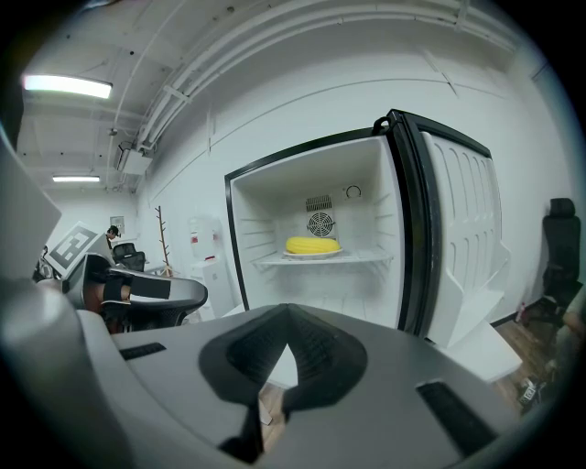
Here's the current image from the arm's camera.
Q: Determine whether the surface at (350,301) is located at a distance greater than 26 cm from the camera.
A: yes
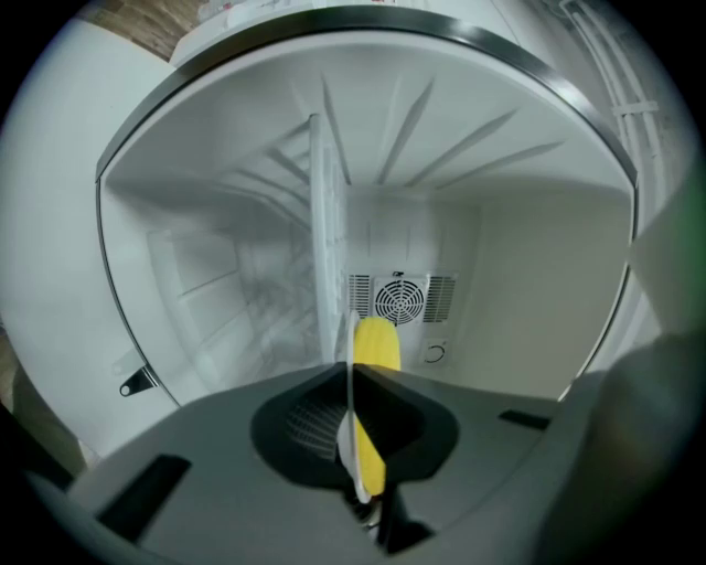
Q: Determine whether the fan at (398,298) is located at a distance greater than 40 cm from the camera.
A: no
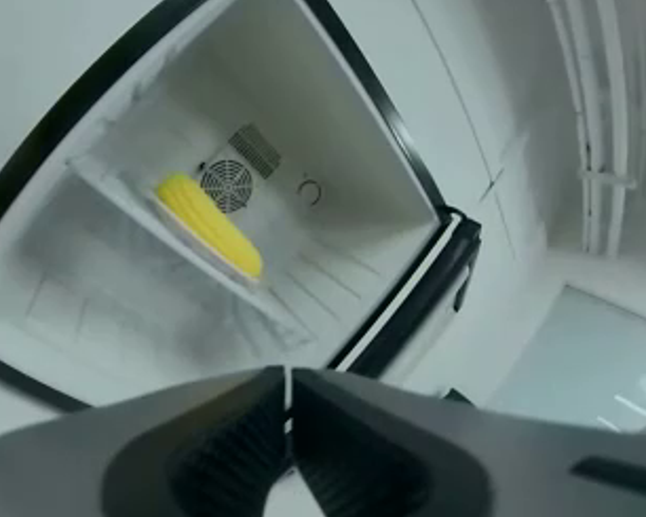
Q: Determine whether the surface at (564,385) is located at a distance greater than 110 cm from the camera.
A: yes
